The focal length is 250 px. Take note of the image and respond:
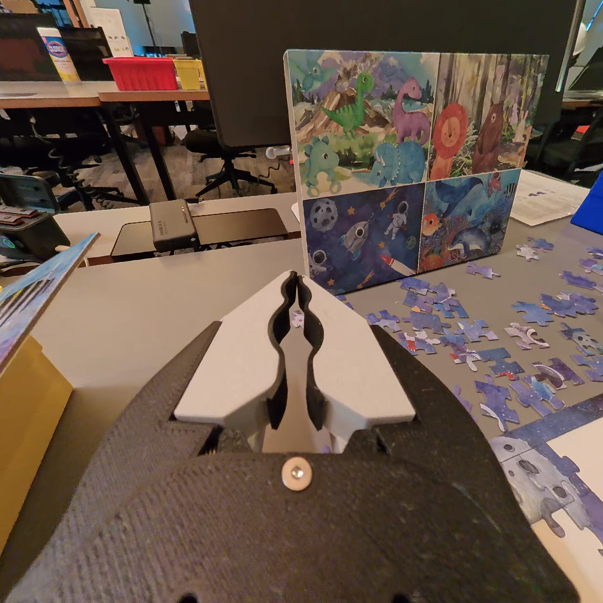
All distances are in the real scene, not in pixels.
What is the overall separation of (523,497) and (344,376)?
193mm

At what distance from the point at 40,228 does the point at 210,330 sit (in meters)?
0.390

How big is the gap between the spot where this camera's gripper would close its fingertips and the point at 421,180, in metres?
0.222

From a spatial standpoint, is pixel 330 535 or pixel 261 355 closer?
pixel 330 535

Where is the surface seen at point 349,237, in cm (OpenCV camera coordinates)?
(5.2, -7.0, 27.6)

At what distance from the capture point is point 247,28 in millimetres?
209

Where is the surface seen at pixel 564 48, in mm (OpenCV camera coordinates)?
(331, -318, 319)

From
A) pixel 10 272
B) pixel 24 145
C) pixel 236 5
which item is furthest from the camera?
pixel 24 145

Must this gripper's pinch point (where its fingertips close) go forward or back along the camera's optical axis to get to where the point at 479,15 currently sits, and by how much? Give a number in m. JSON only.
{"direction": "forward", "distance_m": 0.115}

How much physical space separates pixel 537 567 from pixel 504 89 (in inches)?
15.77

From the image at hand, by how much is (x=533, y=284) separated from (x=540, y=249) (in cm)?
10.3

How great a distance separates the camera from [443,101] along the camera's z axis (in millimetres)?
256

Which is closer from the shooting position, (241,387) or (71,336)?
(241,387)

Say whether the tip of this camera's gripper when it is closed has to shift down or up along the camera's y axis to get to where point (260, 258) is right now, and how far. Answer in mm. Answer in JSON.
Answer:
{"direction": "up", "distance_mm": 46}

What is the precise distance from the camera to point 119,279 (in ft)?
1.036

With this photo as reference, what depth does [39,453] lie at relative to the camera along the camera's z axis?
0.172m

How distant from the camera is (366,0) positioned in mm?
229

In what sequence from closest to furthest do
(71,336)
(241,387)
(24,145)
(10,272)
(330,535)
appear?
1. (330,535)
2. (241,387)
3. (71,336)
4. (10,272)
5. (24,145)

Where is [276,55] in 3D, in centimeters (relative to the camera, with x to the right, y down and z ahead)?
(-2.2, -21.5, 22.0)

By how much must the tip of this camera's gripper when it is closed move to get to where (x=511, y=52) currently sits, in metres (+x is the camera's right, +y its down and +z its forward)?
(0.244, -0.275, 0.141)

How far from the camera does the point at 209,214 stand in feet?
1.475

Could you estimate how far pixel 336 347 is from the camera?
0.086 meters

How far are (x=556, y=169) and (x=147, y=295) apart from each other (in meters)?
2.477

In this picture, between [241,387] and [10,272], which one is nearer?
[241,387]

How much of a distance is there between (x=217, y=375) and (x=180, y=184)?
2794 mm

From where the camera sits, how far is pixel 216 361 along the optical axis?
0.262 feet

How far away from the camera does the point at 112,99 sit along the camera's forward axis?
3.630ft
